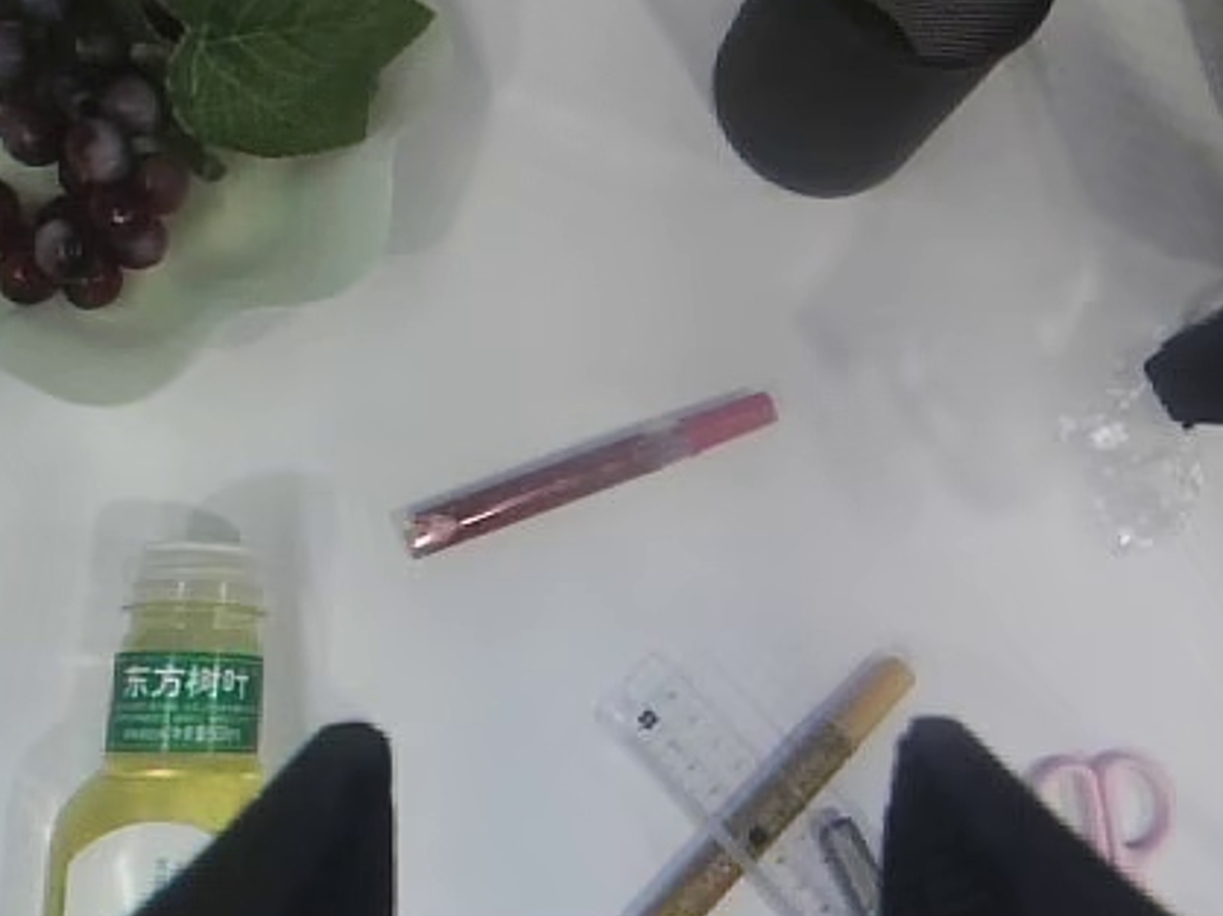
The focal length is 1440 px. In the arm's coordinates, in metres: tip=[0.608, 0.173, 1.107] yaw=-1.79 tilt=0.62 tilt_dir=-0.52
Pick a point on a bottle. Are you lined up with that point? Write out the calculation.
Bottle: at (177, 779)
Going straight down, the gripper lands at: (403, 775)
Gap right in the image ≈ -0.062 m
Gap up in the image ≈ -0.001 m
Image right, in the arm's axes = (cos(yaw), sin(yaw)) = (cos(-1.79), sin(-1.79)) = (-0.217, -0.976)
Image up, in the arm's axes = (-sin(yaw), cos(yaw)) = (0.976, -0.217)
Move = gap right · image right + gap up · image up = -0.062 · (-0.217, -0.976) + (-0.001) · (0.976, -0.217) = (0.012, 0.061) m
New position = tip + move = (0.608, 0.173) + (0.012, 0.061) = (0.620, 0.234) m
Distance to move = √(0.012² + 0.061²) = 0.062 m
Lined up (within 0.02 m)? 0.062 ≥ 0.02, so no
